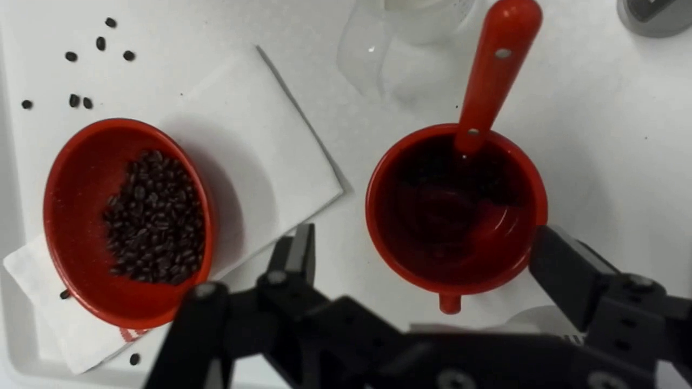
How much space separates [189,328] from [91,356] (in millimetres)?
362

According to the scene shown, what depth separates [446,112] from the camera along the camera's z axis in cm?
28.1

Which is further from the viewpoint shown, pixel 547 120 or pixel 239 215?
pixel 239 215

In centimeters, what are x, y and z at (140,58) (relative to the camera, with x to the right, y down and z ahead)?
(-18.3, -12.1, 35.3)

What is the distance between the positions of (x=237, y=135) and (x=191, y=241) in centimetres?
9.4

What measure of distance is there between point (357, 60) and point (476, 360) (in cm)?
25.0

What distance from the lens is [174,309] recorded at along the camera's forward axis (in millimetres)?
288

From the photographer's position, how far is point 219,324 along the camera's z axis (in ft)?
0.31

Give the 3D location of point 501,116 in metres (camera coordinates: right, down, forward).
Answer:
(0.106, -0.053, 0.271)

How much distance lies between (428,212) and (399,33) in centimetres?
13.0

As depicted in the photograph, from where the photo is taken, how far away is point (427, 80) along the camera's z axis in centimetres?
28.3

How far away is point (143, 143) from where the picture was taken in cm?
31.8

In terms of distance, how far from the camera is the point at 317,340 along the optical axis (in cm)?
9.2

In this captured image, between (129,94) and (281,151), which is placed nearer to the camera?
(281,151)

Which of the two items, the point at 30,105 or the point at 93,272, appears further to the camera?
the point at 30,105

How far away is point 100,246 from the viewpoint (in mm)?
336

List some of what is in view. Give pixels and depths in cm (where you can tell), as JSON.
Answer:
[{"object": "spoon", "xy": [494, 70]}, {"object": "red bowl", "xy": [86, 199], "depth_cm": 33.0}, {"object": "red mug", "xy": [432, 265]}]

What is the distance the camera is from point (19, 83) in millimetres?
397
